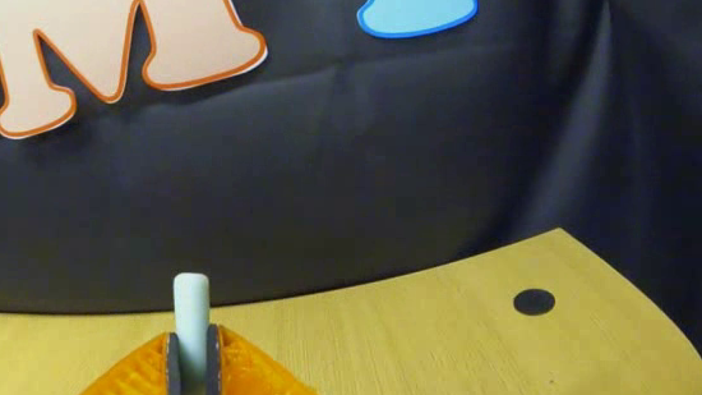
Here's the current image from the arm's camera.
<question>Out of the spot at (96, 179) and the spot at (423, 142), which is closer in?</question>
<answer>the spot at (96, 179)</answer>
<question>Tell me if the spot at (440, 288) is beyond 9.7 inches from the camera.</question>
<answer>yes</answer>
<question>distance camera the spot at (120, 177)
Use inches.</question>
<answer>around 16.9 inches</answer>
